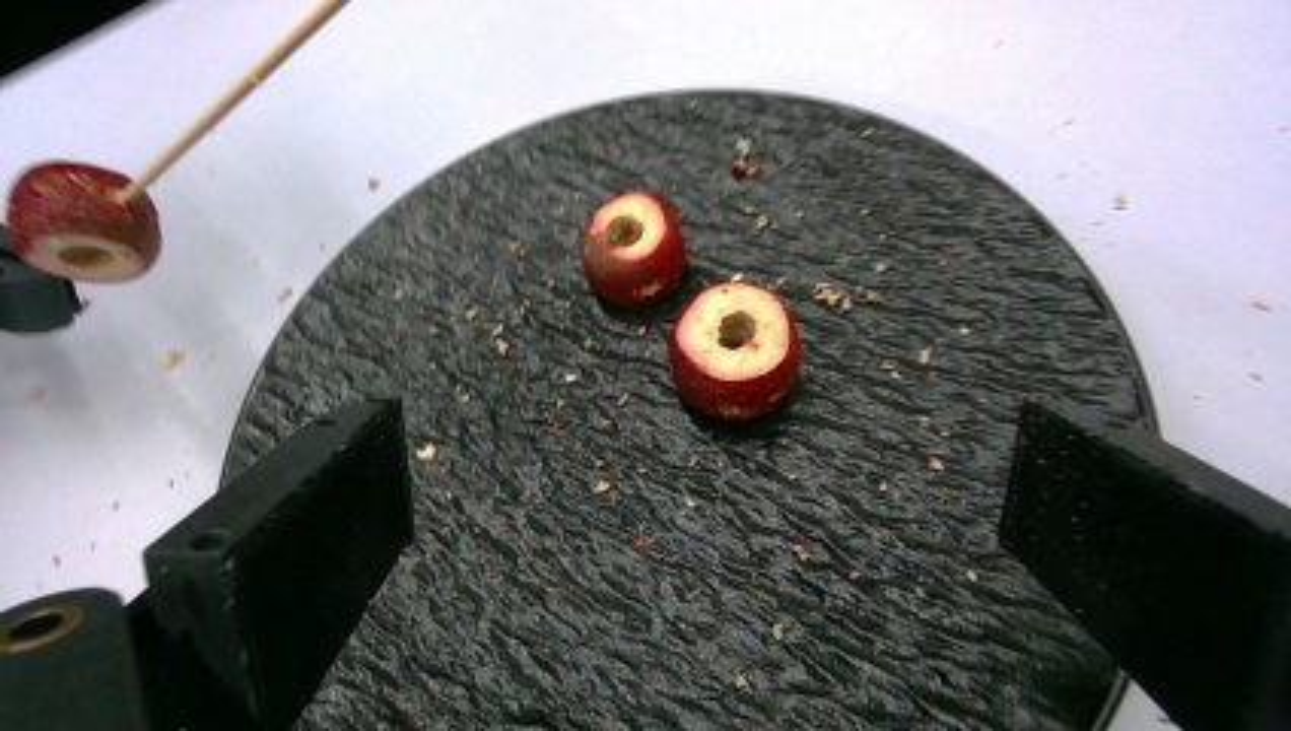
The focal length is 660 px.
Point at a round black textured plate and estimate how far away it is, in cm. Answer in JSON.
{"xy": [780, 586], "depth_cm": 13.6}
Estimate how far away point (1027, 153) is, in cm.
19.6
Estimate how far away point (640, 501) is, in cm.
15.3
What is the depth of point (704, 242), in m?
0.19
